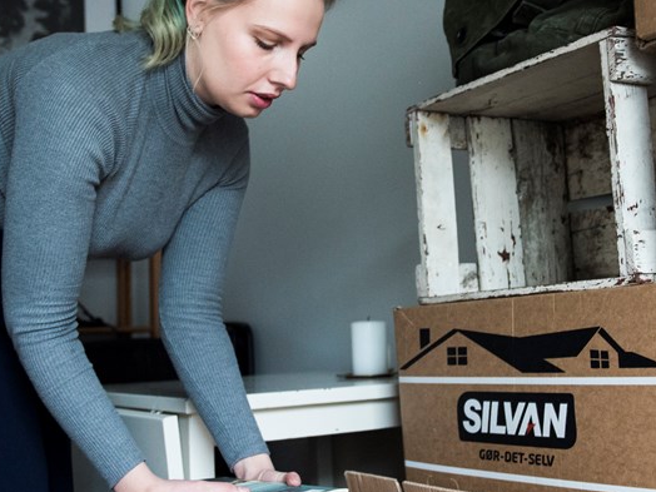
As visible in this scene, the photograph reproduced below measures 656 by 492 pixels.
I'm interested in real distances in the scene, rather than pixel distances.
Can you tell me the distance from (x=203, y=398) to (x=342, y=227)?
1.23 meters

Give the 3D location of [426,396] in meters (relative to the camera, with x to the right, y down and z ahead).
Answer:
(0.14, 0.21, 1.32)

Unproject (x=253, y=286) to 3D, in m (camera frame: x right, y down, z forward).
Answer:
(-0.22, 0.12, 2.85)

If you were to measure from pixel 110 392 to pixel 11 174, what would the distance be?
693 millimetres

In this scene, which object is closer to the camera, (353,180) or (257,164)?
(353,180)

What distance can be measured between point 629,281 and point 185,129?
1.81 ft

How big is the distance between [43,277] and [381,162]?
1358mm

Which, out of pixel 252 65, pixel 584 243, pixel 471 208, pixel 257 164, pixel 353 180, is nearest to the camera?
pixel 252 65

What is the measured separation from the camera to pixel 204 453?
1.27 m

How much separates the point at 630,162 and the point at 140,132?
0.57 m

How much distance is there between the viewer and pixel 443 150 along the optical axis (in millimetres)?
1432

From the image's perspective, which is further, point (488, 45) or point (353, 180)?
point (353, 180)

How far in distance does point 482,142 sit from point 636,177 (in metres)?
0.44

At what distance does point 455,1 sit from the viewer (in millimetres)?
1424

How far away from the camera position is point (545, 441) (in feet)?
3.69

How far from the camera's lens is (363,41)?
234 cm

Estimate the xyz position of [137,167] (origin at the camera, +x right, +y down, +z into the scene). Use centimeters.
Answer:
(-22, -9, 112)

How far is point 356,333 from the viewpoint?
169cm

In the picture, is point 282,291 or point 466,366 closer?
point 466,366

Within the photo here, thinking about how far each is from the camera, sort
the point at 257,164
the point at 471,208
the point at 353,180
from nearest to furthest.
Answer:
the point at 471,208, the point at 353,180, the point at 257,164

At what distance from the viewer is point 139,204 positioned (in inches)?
45.4

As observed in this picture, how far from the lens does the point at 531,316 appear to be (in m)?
1.15

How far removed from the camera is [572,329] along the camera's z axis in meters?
1.09
